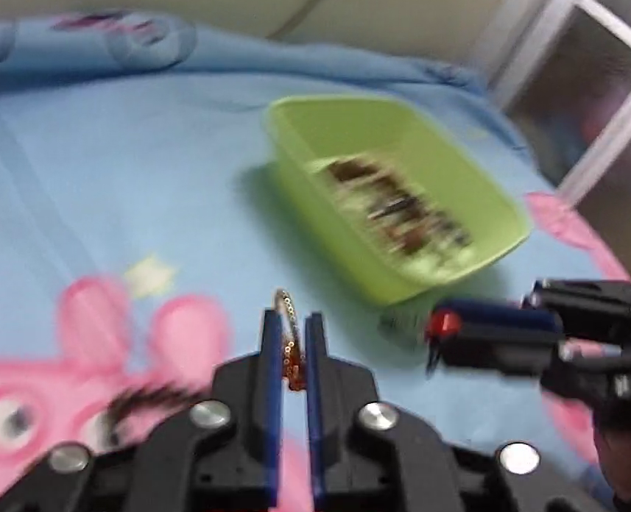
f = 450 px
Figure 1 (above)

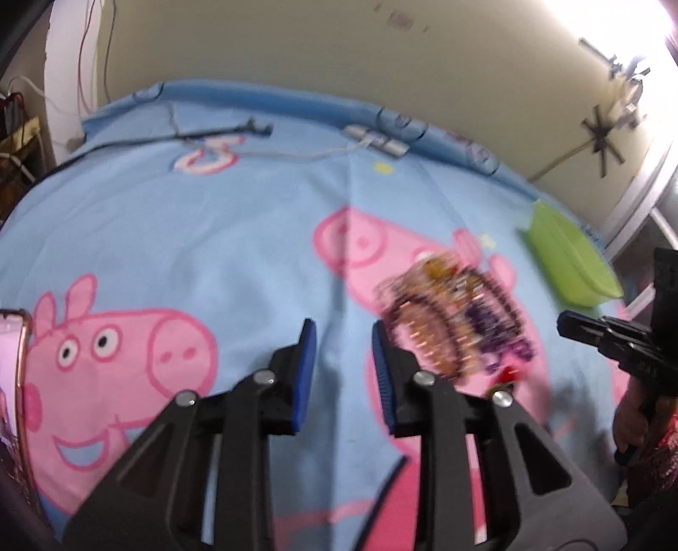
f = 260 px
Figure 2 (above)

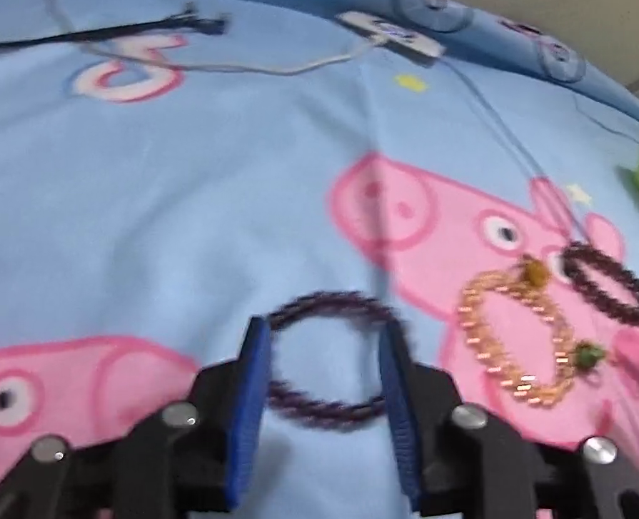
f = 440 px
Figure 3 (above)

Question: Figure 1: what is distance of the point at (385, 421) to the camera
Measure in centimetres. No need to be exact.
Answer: 8

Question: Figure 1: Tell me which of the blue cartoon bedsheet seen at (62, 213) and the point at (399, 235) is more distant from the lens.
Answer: point at (399, 235)

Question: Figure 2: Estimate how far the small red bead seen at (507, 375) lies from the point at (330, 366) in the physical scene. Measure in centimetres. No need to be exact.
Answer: 13

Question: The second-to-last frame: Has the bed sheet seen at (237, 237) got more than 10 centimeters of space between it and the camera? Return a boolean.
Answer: True

